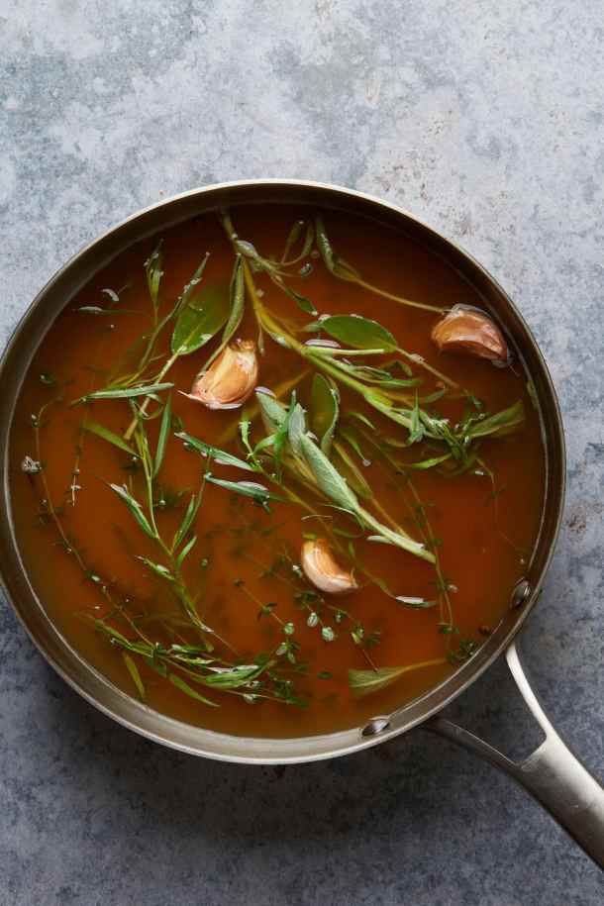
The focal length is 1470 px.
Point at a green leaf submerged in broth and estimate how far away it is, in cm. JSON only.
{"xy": [359, 333], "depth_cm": 61.5}
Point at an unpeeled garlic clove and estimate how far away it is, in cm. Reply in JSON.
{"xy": [470, 335], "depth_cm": 61.2}
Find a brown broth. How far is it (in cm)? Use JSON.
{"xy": [225, 519], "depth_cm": 63.1}
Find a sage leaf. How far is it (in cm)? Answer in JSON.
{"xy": [233, 309], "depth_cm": 61.9}
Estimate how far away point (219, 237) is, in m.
0.621
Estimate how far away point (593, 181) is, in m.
0.651
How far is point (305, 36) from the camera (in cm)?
65.2
